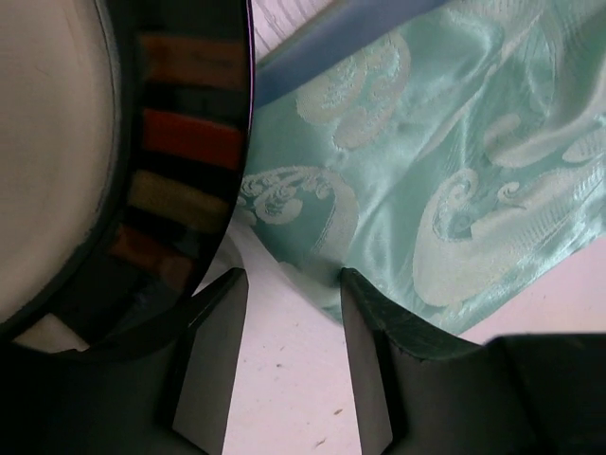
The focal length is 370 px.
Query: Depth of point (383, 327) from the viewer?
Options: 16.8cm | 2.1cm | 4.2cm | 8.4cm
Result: 8.4cm
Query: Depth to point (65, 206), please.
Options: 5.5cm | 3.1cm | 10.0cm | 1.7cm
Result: 10.0cm
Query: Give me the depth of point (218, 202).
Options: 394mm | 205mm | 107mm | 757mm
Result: 107mm
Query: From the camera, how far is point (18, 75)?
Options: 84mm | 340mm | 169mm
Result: 84mm
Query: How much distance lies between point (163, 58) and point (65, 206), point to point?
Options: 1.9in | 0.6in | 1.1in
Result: 1.9in
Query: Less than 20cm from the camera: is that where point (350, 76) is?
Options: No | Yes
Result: Yes
